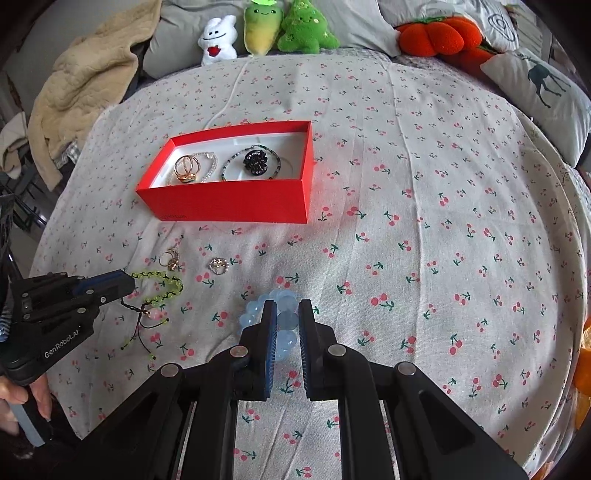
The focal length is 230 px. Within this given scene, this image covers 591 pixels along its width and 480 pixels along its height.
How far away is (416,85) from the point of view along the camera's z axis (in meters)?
0.300

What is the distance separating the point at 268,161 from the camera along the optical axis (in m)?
0.218

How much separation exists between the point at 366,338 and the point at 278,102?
36.4 centimetres

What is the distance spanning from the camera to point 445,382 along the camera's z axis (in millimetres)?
124

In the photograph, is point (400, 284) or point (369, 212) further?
point (369, 212)

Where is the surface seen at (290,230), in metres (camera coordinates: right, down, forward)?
(0.001, -0.017, 0.212)

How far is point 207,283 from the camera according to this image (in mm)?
198

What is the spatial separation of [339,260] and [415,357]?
103 mm

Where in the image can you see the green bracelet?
[171,281]

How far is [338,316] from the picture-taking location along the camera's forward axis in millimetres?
167

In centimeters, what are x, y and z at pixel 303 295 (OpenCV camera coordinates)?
(1.1, 3.7, 17.6)

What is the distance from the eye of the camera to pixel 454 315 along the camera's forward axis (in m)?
0.148

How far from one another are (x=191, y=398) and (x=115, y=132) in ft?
2.314

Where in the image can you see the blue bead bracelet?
[249, 314]

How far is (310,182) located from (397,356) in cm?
17.9

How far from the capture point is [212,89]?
0.371m

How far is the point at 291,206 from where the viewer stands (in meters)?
0.194

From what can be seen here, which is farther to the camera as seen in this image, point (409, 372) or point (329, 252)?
point (329, 252)

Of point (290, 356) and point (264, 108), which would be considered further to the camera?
point (264, 108)

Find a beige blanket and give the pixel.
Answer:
(81,88)
